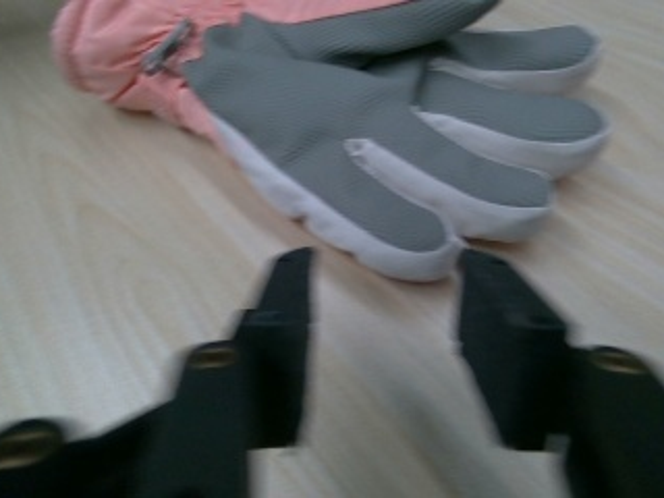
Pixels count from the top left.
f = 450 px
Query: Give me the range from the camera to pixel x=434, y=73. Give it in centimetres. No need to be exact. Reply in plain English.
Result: The z-distance from the camera to pixel x=434, y=73 is 17 centimeters.
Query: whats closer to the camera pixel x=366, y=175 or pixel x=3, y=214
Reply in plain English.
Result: Of pixel x=366, y=175 and pixel x=3, y=214, the shallower in depth is pixel x=366, y=175.
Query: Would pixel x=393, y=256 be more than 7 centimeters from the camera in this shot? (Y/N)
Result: Y
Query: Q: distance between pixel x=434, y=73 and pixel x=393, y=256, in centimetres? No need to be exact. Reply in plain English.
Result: The distance from pixel x=434, y=73 to pixel x=393, y=256 is 8 centimeters.
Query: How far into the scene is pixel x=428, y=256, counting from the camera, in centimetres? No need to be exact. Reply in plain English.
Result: Relative to the camera, pixel x=428, y=256 sits at a depth of 14 centimeters.
